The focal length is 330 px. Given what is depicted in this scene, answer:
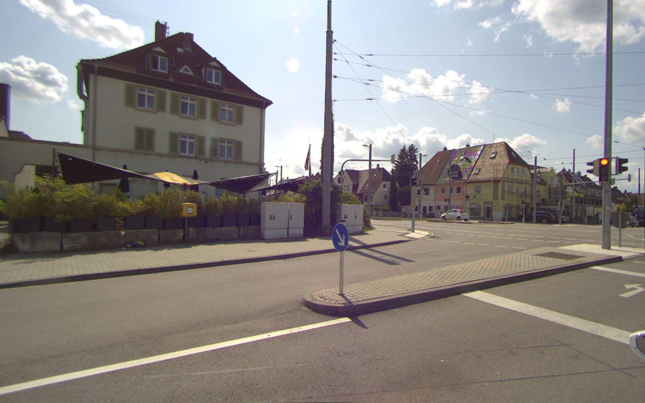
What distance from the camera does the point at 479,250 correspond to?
10620 millimetres

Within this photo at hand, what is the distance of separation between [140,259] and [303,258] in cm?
422

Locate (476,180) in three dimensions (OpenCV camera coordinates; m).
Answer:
(24.93, -3.71, 54.40)

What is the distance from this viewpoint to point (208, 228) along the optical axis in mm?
12643

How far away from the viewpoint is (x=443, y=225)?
22.9 m

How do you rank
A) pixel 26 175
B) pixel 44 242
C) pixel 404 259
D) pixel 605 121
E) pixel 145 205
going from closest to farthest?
pixel 404 259 < pixel 44 242 < pixel 145 205 < pixel 605 121 < pixel 26 175

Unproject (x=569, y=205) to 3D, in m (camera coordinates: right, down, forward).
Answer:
(38.47, 0.15, 52.04)

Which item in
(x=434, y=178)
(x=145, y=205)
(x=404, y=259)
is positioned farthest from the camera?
(x=434, y=178)

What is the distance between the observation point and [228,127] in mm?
28372

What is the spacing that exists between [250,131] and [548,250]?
81.5 ft

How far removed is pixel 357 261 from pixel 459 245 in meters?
5.18

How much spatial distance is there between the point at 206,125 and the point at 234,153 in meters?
3.16

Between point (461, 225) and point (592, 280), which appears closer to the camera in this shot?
point (592, 280)

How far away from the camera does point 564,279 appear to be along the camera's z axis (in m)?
6.65

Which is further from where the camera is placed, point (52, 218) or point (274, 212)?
point (274, 212)

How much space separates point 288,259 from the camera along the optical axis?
9.17 metres

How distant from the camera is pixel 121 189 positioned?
2159 centimetres

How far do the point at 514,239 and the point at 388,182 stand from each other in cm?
5508

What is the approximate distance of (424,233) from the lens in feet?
56.8

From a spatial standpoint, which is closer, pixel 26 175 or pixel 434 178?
pixel 26 175

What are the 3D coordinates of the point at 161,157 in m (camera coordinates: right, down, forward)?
(-12.61, -3.45, 25.55)

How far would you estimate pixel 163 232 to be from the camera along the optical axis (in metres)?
11.6

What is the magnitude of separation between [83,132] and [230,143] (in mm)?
11309
